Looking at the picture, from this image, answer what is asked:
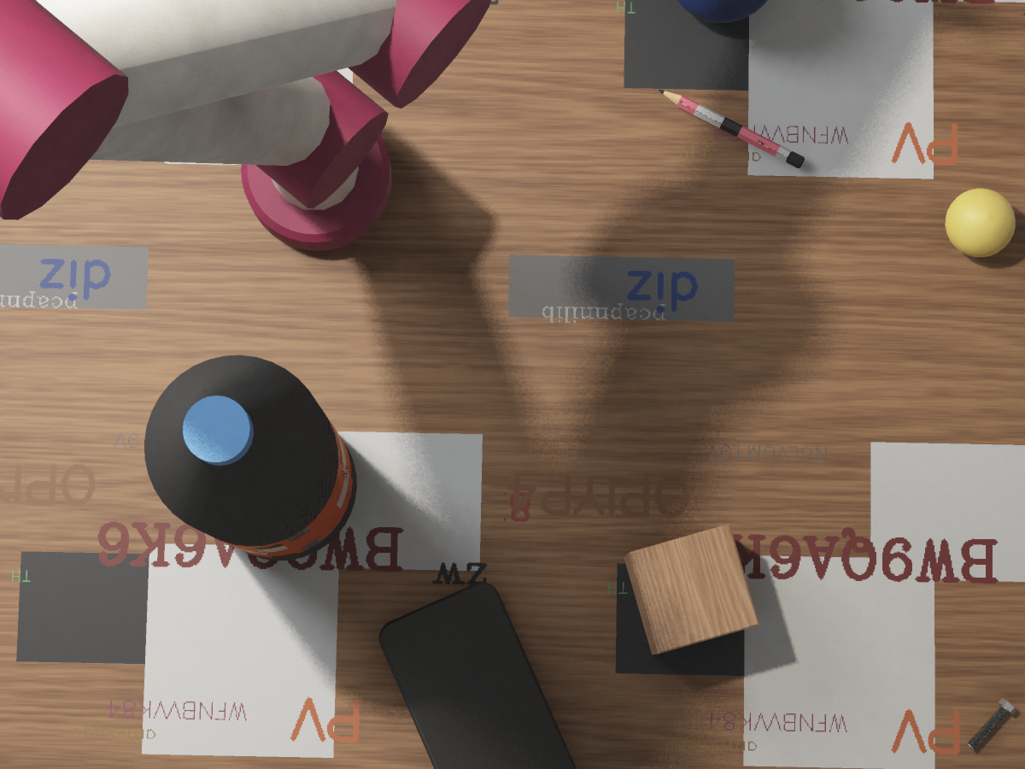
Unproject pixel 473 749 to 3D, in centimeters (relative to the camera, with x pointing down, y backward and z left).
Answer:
(20.7, -133.1, 2.2)

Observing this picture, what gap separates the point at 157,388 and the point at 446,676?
0.24 m

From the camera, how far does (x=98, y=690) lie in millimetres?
1342

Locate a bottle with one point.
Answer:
(250, 458)

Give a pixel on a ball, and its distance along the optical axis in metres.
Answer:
(980, 222), 1.338 metres

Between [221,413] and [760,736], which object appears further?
[760,736]

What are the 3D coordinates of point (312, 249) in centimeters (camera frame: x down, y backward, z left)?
(-7.8, -136.8, 11.7)

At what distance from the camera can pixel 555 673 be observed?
1.34 meters

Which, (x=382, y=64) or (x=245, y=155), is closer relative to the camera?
(x=382, y=64)

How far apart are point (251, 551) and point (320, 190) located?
0.20 meters

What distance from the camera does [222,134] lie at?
101.8cm

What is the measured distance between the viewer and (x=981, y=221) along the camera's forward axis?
133.8 cm

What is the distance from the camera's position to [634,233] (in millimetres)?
1376

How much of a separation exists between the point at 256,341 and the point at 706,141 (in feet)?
0.95

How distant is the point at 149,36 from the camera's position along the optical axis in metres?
0.85

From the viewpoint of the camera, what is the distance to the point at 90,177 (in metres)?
1.38

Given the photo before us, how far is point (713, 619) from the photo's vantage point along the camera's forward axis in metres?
1.29

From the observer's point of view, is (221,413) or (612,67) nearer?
(221,413)

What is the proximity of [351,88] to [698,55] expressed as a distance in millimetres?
267
